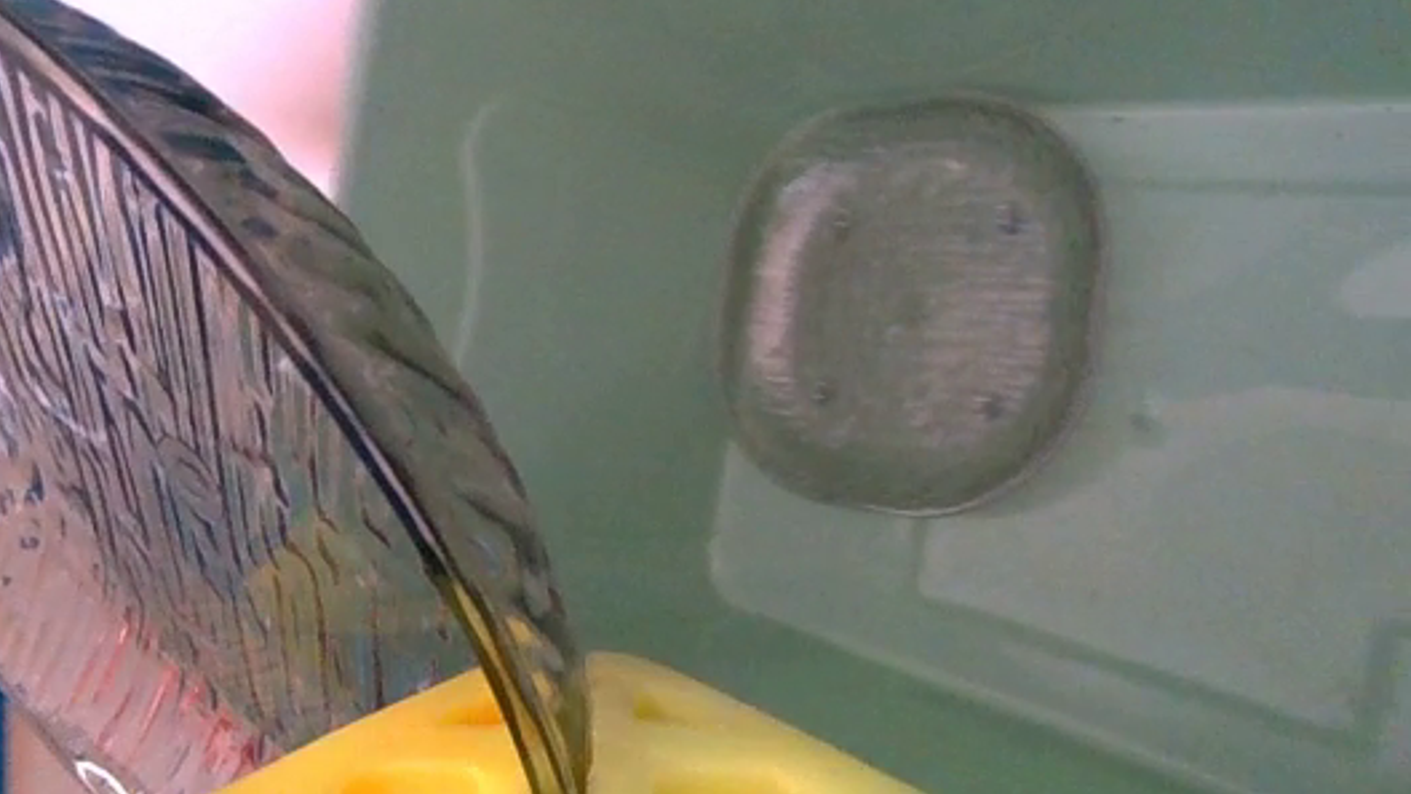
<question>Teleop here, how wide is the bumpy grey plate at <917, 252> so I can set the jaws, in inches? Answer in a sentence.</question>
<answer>The physical width of the bumpy grey plate at <917, 252> comes out to 5.2 inches.</answer>
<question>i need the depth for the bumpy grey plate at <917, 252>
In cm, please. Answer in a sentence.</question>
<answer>The bumpy grey plate at <917, 252> is at a depth of 37.7 centimetres.</answer>
